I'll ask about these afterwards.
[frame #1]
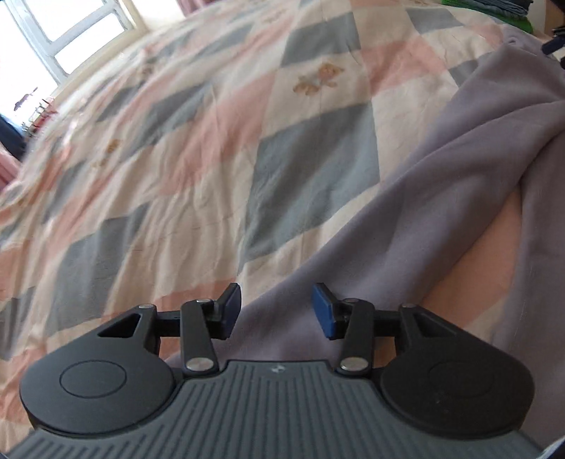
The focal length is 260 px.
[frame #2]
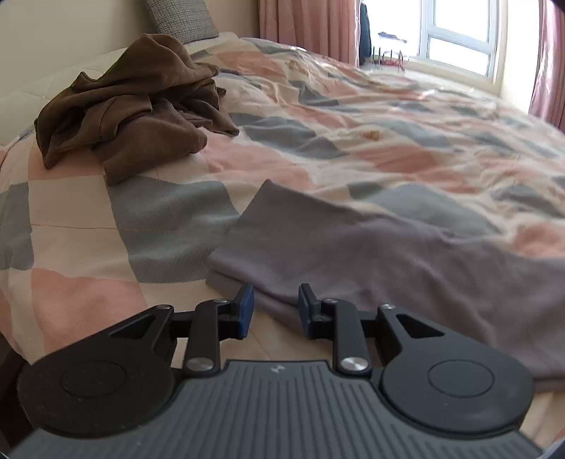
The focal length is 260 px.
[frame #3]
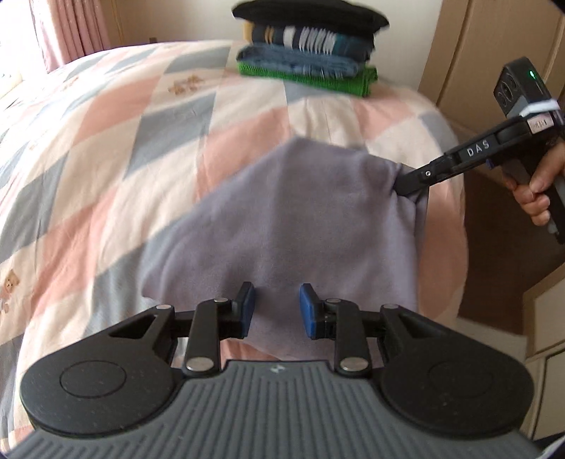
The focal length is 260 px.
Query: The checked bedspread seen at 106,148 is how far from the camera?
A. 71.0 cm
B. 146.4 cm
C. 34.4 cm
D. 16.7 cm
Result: C.
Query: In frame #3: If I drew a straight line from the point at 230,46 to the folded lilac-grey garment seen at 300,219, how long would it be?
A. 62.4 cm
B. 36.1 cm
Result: A.
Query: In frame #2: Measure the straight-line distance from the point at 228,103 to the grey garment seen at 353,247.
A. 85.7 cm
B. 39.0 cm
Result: B.
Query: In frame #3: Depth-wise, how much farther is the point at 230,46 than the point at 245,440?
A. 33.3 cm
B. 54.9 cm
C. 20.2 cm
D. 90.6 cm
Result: B.
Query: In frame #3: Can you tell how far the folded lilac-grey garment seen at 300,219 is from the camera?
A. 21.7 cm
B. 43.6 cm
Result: A.
